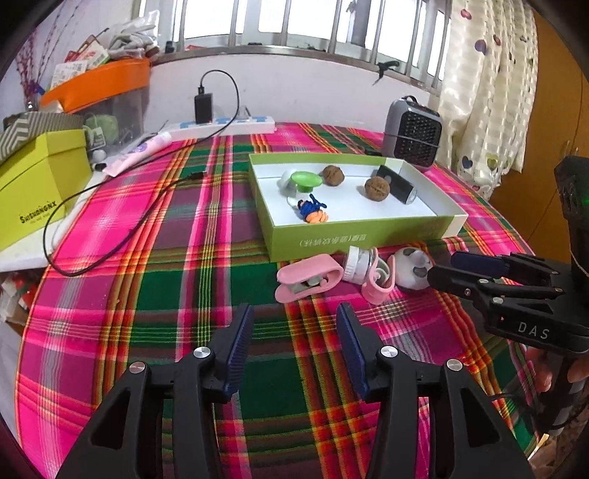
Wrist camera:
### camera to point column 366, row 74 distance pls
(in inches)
19.6 inches.

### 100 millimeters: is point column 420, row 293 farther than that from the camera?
Yes.

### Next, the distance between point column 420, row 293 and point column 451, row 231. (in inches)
4.5 inches.

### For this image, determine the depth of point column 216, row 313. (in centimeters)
14.2 centimeters.

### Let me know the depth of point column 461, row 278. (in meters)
0.123 meters.

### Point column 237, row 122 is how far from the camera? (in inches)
16.0 inches.

